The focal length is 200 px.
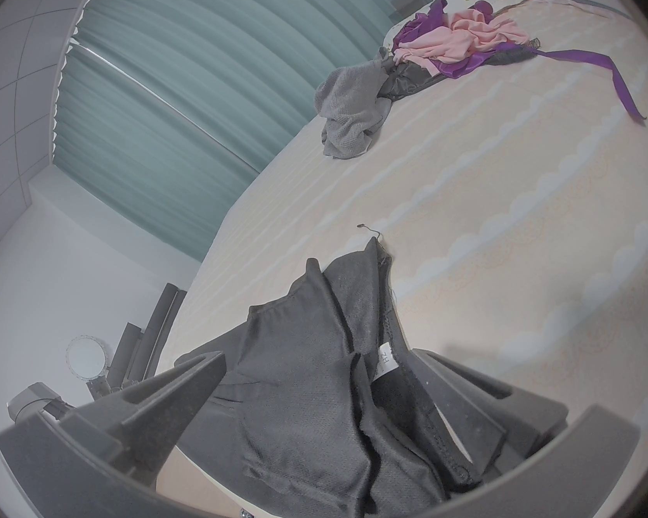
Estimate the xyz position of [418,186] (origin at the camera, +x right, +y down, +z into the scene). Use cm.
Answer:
(9.9, -7.5, 19.1)

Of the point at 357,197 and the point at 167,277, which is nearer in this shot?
the point at 357,197

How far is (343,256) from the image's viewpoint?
19.6 cm

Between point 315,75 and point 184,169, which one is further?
point 184,169

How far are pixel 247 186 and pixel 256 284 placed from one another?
5.458ft

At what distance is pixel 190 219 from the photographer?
201.1 cm

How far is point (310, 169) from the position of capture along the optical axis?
0.484 meters

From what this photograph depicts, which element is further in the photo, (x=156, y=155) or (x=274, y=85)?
(x=156, y=155)

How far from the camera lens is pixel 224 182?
1.700 meters

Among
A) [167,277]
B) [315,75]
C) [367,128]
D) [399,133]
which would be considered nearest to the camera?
[399,133]

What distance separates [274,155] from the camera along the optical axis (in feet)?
4.994

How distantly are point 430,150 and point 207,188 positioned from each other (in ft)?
6.808

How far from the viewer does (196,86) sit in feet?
3.438

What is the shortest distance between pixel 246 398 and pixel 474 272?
26.0cm

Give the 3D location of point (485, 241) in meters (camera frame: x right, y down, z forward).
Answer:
(0.114, -0.011, 0.120)

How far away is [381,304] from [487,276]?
3.10 inches

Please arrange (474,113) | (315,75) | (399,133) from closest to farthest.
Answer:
(474,113)
(399,133)
(315,75)

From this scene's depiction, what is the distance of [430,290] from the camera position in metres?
0.135

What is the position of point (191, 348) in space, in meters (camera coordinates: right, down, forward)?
(-0.374, 0.258, 0.475)

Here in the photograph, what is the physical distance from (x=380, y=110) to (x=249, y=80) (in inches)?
55.01

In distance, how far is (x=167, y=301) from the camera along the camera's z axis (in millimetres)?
1841

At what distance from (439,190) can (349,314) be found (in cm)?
14.1

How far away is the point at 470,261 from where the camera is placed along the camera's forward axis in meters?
0.123
